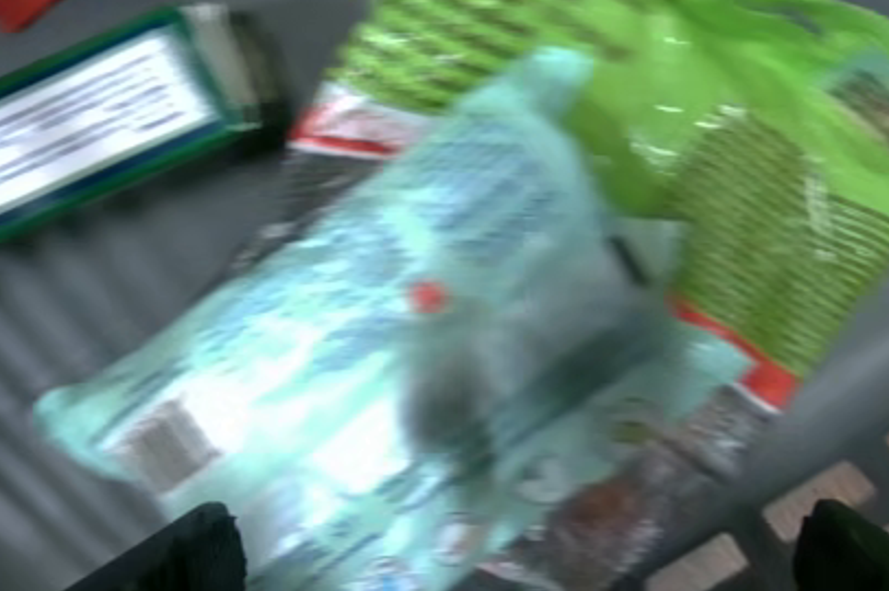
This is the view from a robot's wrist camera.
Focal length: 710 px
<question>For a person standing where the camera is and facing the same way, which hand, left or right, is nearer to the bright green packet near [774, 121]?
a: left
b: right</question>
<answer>b</answer>
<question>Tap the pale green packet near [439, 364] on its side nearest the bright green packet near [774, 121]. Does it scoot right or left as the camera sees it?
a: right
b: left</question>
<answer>b</answer>
